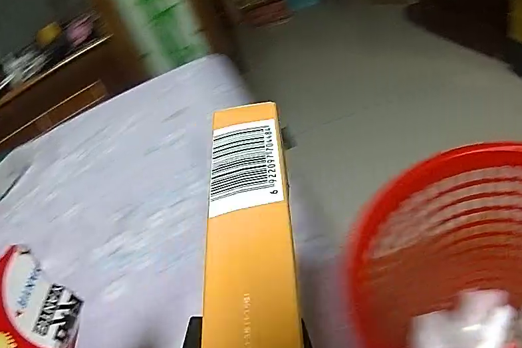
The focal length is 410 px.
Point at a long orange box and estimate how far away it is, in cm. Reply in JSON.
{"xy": [250, 244], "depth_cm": 10.5}
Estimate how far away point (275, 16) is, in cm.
378.3
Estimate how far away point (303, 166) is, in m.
1.733
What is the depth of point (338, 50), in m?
2.626
